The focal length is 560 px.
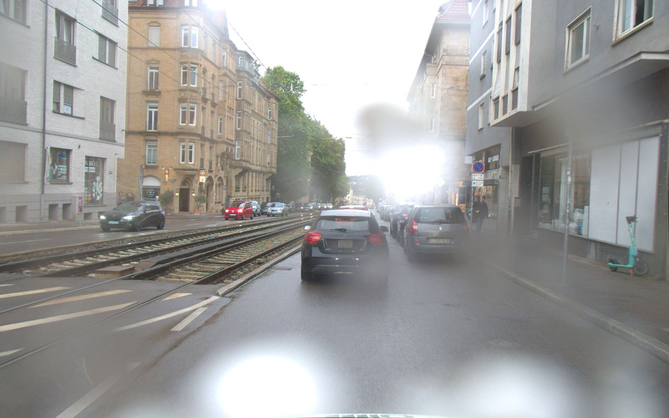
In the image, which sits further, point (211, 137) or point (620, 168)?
point (211, 137)

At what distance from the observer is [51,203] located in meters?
29.6

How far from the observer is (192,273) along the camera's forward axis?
13423mm

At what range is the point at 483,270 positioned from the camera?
45.4 ft

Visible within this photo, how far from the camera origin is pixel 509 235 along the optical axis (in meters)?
23.8

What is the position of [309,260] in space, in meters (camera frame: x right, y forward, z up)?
(-0.56, 10.53, -0.97)

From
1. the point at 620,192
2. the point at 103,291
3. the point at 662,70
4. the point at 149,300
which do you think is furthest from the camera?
the point at 620,192

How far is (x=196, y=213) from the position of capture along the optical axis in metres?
54.0

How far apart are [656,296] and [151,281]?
8.78 metres

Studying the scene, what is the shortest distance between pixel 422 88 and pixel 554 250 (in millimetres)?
47431

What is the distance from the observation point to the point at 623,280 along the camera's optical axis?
1099 centimetres

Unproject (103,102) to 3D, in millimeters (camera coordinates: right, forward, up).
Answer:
(-14883, 35434, 6174)

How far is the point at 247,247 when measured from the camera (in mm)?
20606

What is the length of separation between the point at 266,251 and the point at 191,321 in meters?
12.6

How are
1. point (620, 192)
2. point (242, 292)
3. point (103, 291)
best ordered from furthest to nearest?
1. point (620, 192)
2. point (242, 292)
3. point (103, 291)

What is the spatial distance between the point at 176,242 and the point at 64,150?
1352cm

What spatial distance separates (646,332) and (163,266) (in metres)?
10.8

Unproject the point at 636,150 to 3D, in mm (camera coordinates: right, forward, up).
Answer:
(6789, 12864, 1206)

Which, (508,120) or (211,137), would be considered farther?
(211,137)

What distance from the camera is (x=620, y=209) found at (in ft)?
44.5

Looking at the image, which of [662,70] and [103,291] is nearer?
[103,291]

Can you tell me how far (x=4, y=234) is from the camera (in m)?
21.8

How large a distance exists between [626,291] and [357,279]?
4.73 meters
